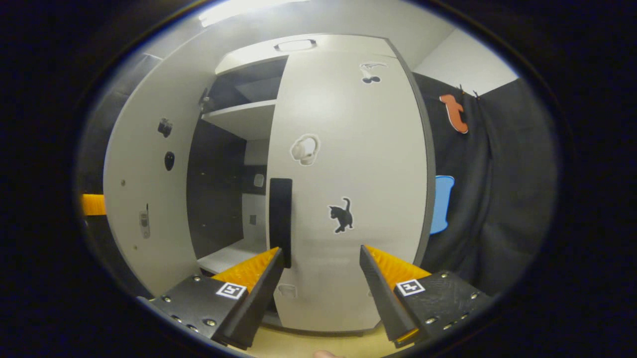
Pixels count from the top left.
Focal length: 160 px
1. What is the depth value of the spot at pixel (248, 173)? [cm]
Roughly 53.5 cm
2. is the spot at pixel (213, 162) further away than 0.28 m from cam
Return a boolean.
True
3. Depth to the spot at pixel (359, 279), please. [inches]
Roughly 8.3 in
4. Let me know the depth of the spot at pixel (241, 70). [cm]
Roughly 29.0 cm
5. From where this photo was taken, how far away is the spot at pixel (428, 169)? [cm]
Roughly 20.8 cm
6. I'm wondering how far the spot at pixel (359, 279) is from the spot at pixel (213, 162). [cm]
Roughly 45.8 cm
